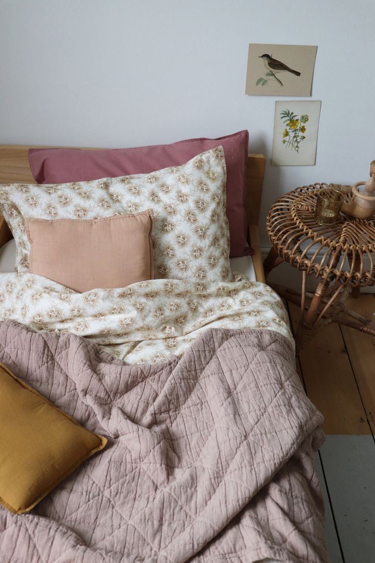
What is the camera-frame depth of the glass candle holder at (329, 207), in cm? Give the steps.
Opposite edges: (328, 188), (328, 225)
Actual size across the line of sight ≈ 11.9 cm
Size in pixels = 225 − 188 = 37 px
Focal length ≈ 480 px
Distance = focal length × actual size ÷ size in pixels = 480 × 11.9 ÷ 37 = 154.4 cm
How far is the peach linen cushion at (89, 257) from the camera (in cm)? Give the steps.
Opposite edges: (29, 259), (152, 252)
Actual size across the line of sight ≈ 36.5 cm
Size in pixels = √((152 − 29)² + (259 − 252)²) = 123 px
Distance = focal length × actual size ÷ size in pixels = 480 × 36.5 ÷ 123 = 142.4 cm
